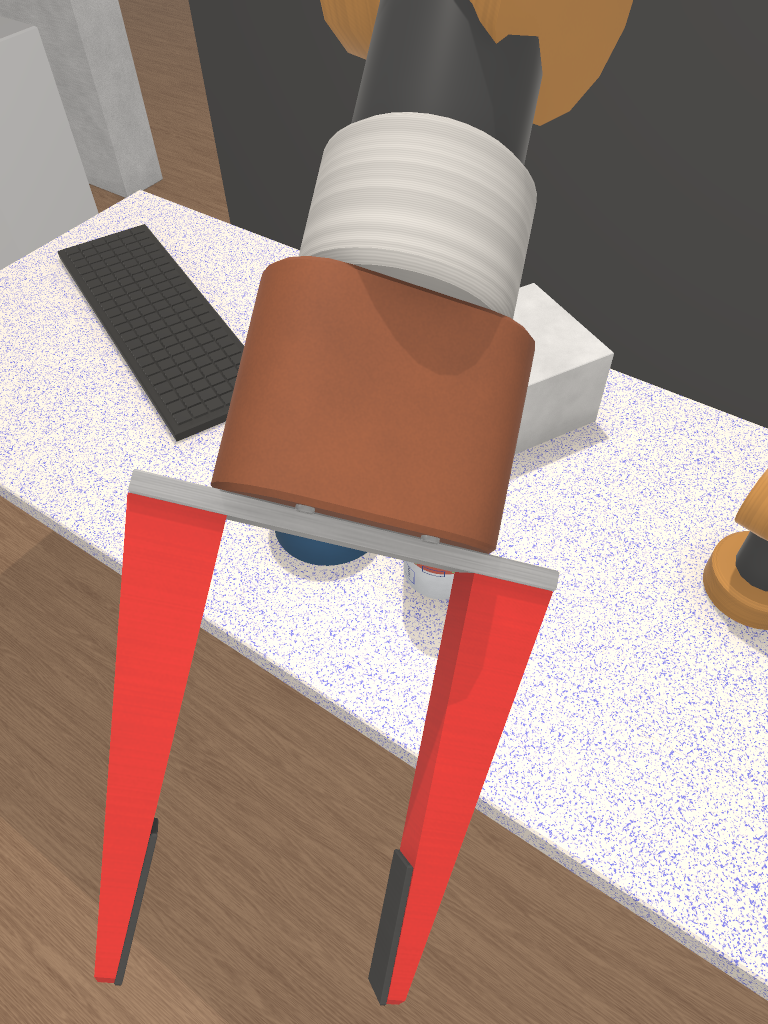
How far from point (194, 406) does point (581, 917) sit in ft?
2.873

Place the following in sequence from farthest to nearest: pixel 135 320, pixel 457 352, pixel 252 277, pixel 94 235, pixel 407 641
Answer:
pixel 94 235
pixel 252 277
pixel 135 320
pixel 407 641
pixel 457 352

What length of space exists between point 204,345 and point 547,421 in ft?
1.374

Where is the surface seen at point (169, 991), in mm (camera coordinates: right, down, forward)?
(-289, 647, 1016)

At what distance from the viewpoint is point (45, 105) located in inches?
69.68

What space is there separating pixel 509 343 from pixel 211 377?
2.350 feet

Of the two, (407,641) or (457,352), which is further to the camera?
(407,641)

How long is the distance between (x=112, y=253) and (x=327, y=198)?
0.955 meters

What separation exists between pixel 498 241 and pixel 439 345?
0.103 feet

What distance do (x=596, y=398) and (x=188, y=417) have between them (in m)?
0.443

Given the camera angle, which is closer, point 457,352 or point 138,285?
point 457,352

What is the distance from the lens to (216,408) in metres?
0.838

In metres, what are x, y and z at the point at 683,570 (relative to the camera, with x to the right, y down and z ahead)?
(0.281, 0.055, 0.708)

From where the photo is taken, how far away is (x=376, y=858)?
1.118m

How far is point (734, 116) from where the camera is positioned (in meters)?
0.814

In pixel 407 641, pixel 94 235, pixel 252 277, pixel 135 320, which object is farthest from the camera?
pixel 94 235

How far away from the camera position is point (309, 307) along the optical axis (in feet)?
0.619

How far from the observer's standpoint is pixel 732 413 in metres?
1.054

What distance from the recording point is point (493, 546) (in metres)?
0.205

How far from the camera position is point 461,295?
19.7cm

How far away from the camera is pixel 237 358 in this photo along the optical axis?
0.891 m

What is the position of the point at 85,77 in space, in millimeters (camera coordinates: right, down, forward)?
(-837, -1218, 2111)
